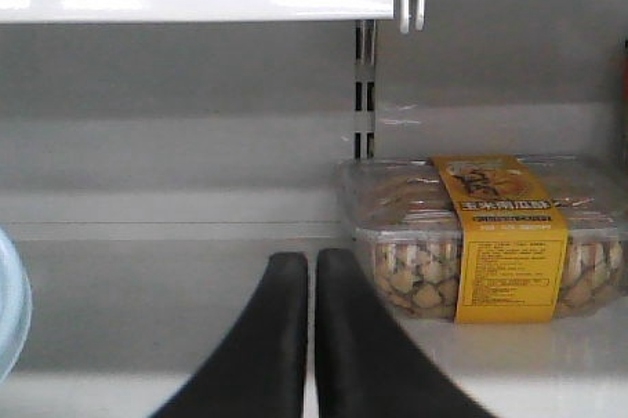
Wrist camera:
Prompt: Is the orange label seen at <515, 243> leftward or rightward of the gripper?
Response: The side of the gripper that the orange label seen at <515, 243> is on is the right.

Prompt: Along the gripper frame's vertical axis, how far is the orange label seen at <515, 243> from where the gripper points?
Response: The TCP, moving up or down in the gripper's frame to center on the orange label seen at <515, 243>, needs to go 177 mm down.

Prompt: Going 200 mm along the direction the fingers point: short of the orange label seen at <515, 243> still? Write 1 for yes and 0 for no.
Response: 1

